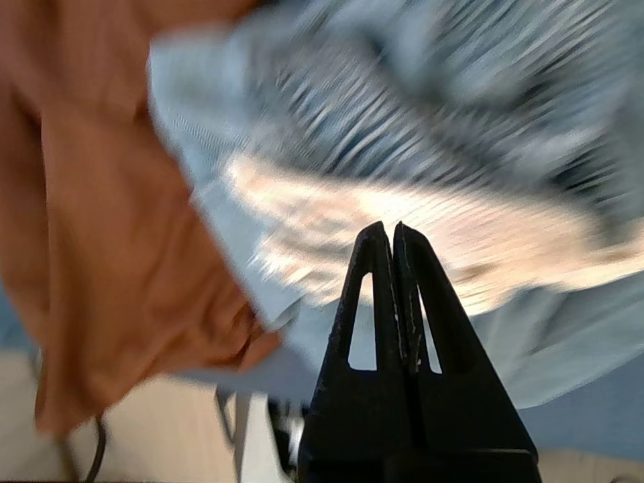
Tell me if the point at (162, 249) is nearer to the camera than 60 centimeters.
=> Yep
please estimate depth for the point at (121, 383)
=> About 36.1 centimeters
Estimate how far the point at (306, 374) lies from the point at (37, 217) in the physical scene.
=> About 24.2 centimeters
